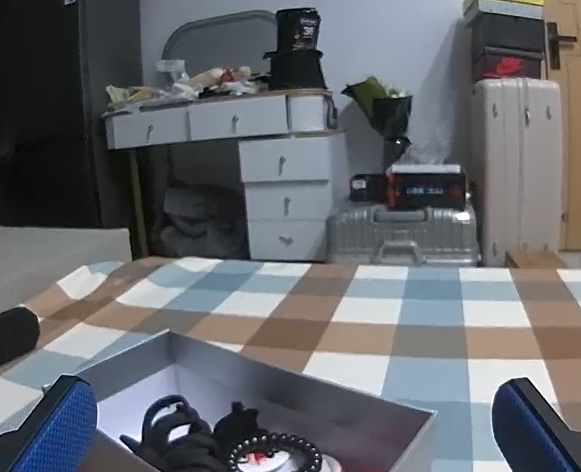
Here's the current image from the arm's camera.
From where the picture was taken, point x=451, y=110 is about 1.95 m away.
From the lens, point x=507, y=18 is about 1.44 m away.
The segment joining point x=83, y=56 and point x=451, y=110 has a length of 1.62 m.
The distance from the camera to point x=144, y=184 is 2.15 m.
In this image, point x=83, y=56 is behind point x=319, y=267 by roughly 1.21 m.
